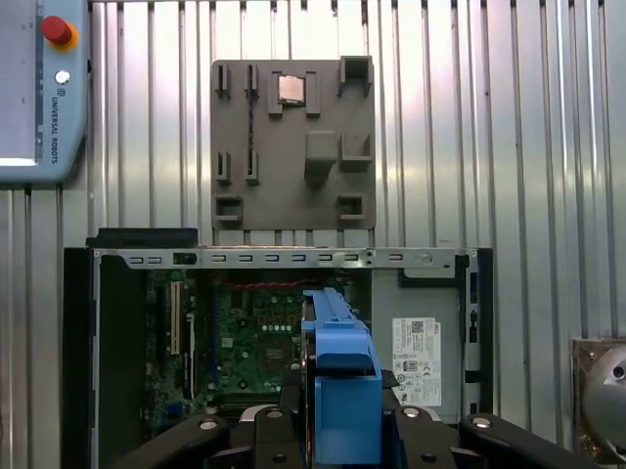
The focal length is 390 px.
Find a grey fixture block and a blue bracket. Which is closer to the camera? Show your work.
Grey fixture block: pixel (291, 121), depth ≈ 49.3 cm
Blue bracket: pixel (348, 375), depth ≈ 12.4 cm
Compare the depths: 12.4 < 49.3
Closer to the camera: blue bracket
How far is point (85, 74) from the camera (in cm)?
46.7
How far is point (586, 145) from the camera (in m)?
0.511
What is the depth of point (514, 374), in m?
0.501
